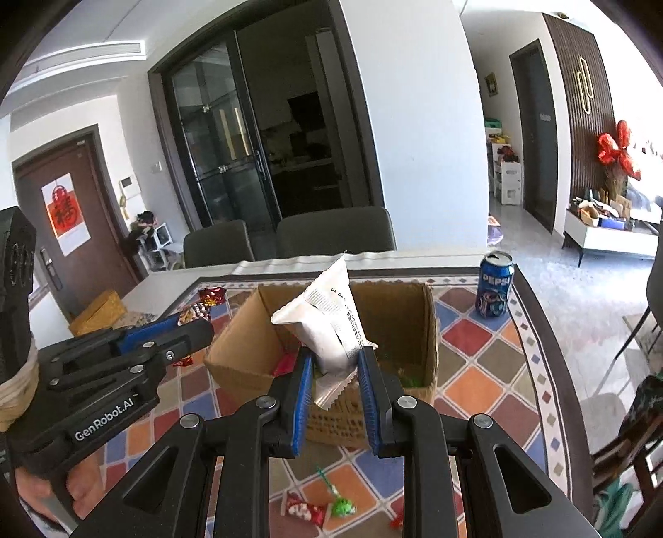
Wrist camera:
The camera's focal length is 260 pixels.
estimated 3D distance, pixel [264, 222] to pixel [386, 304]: 1646 millimeters
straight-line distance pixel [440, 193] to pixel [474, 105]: 543 millimeters
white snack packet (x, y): [327, 322]
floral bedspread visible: no
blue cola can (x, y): [494, 285]
